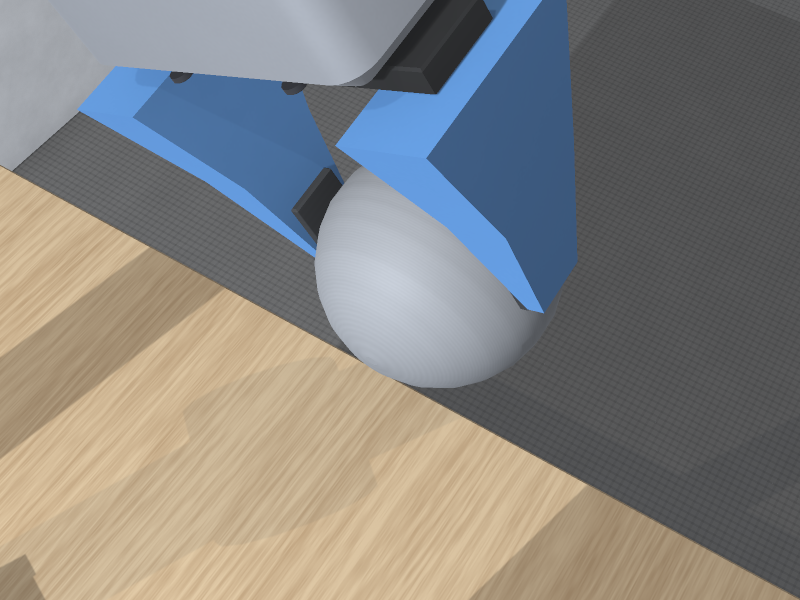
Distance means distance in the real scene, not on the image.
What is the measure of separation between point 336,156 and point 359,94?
13.3 centimetres

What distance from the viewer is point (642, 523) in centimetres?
62.2

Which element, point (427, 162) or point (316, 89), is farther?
point (316, 89)

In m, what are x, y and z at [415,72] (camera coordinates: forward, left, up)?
(0.202, -0.003, 0.037)

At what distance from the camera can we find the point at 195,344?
67.3 centimetres

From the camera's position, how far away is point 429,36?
0.677 ft

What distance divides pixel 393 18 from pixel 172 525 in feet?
1.477

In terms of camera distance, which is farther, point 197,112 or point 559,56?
point 197,112

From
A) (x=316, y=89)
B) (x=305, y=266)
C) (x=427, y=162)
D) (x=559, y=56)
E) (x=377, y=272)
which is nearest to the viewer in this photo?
(x=427, y=162)

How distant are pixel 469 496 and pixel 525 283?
398mm

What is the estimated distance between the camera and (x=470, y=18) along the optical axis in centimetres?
20.7

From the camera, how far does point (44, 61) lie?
5.478 ft

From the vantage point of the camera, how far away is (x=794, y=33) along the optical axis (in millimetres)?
1993

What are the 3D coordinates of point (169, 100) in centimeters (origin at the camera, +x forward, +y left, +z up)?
(25.7, 4.8, 4.2)

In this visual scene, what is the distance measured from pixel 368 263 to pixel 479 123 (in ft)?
0.197

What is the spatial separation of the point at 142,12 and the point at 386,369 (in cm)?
9.4

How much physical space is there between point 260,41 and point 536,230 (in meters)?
0.065

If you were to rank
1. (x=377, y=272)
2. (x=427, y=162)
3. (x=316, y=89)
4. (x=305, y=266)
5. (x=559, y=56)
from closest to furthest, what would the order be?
(x=427, y=162) < (x=559, y=56) < (x=377, y=272) < (x=305, y=266) < (x=316, y=89)

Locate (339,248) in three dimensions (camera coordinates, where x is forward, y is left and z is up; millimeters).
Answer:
(263, 13, 11)

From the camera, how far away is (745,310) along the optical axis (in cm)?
164.5

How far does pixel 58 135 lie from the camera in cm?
176.9

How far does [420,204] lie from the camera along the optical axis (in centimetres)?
22.5
